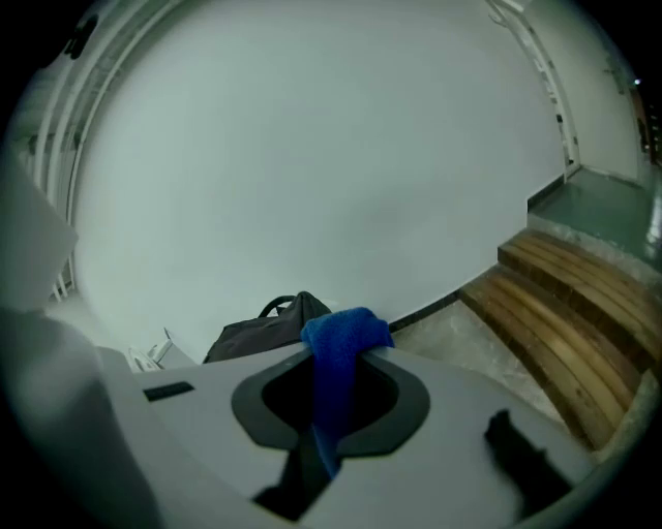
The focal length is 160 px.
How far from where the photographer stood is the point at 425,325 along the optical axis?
0.762 meters

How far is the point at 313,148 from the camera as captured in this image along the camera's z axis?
1.576 ft

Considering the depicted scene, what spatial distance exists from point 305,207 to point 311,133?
0.898 ft

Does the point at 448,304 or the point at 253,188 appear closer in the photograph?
the point at 253,188

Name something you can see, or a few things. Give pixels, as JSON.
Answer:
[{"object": "blue cloth", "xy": [338, 362]}, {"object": "backpack", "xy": [271, 324]}]

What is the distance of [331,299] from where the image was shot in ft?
2.506

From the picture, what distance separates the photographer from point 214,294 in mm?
734

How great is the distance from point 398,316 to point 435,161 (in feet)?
2.537

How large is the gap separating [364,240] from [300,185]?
1.091 ft

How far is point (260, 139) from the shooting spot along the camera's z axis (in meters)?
0.454

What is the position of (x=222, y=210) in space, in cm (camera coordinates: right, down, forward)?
(-46.6, -23.2, 55.8)

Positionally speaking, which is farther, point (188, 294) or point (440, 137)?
point (188, 294)

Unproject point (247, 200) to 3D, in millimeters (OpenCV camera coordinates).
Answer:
(-341, -256, 550)

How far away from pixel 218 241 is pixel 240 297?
12.11 inches

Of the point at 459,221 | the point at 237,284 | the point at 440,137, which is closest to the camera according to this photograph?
the point at 440,137

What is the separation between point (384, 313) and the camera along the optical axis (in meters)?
0.802

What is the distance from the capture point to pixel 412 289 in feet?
2.437

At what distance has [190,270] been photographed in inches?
26.36
